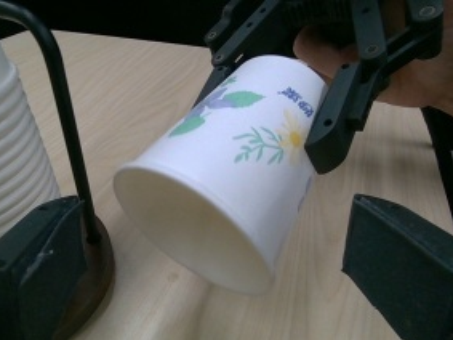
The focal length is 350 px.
Question: how long the cup near (210, 190) is (millimetres)? Just the number.
Answer: 93

Question: Width across the cup near (210, 190), please. Use millimetres. Just the number.
Answer: 57

Question: Work out how far the cup near (210, 190) is from the camera's viewpoint. Use millimetres. Just the number.
Answer: 102

